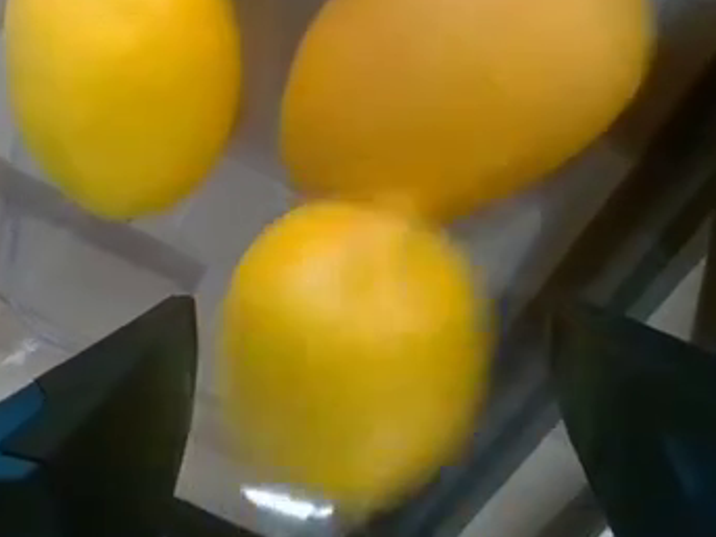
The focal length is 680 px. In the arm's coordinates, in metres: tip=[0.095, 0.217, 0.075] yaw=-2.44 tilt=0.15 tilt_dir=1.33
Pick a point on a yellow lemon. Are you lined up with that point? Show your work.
Yellow lemon: at (349, 343)
Spot straight below the gripper: (388, 265)
Offset right in the image ≈ -0.006 m
Offset up in the image ≈ -0.012 m
Image right, in the arm's axes = (cos(yaw), sin(yaw)) = (cos(-2.44), sin(-2.44)) = (-0.764, -0.645)
Image up, in the arm's axes = (-sin(yaw), cos(yaw)) = (0.645, -0.764)
Move = offset right × image right + offset up × image up = -0.006 × (-0.764, -0.645) + (-0.012) × (0.645, -0.764) = (-0.003, 0.013) m
Target = tip + move = (0.095, 0.217) + (-0.003, 0.013) = (0.092, 0.230) m
Distance to move = √((-0.003)² + 0.013²) = 0.013 m
Lined up (within 0.02 m)? 0.013 < 0.02, so yes
